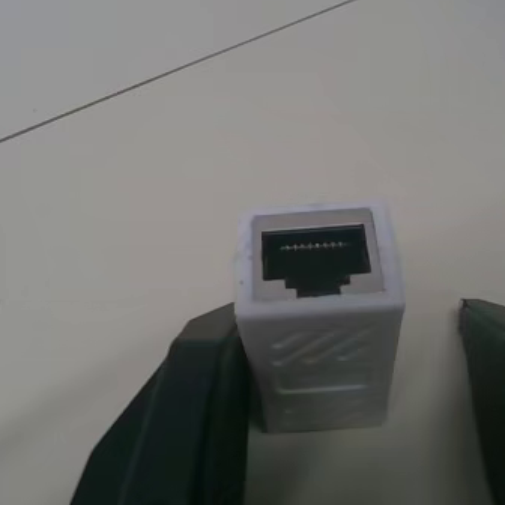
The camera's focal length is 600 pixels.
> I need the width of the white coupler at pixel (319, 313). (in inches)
0.8 inches
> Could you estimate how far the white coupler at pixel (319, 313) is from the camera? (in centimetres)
7.4 centimetres
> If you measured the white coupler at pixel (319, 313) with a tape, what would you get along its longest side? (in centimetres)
3.4 centimetres
